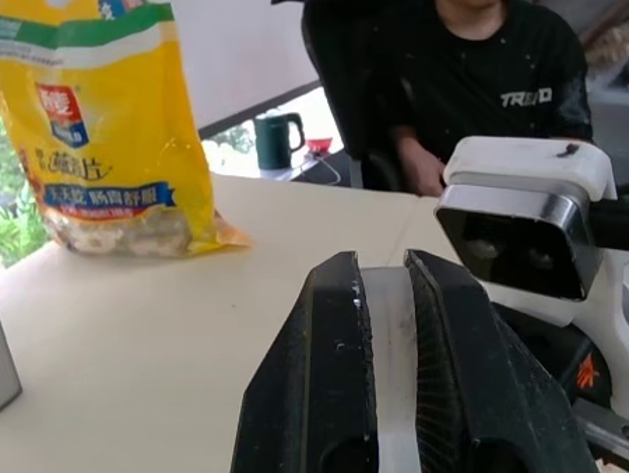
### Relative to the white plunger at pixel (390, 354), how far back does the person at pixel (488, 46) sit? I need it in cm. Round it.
91 cm

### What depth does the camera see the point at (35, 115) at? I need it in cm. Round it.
53 cm

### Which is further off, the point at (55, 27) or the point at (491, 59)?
the point at (491, 59)

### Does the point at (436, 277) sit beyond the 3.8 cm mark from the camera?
yep

